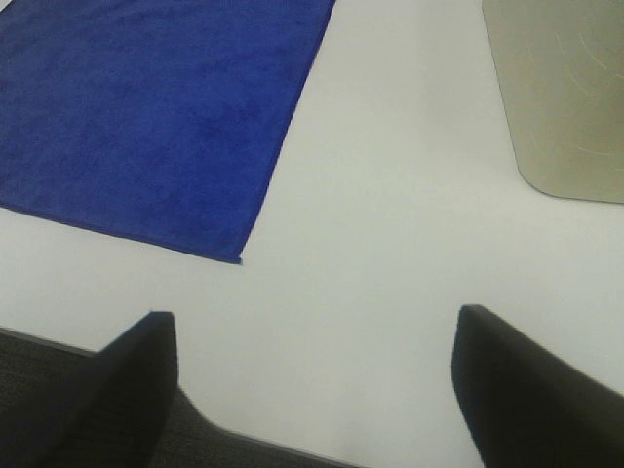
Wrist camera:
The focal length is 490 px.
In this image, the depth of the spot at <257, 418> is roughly 0.316 meters.
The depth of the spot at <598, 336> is 0.354 meters.
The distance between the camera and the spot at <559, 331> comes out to 0.355 meters.
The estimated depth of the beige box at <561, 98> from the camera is 0.356 meters.
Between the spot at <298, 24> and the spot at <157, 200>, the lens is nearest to the spot at <157, 200>.
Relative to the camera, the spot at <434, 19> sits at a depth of 0.550 meters.
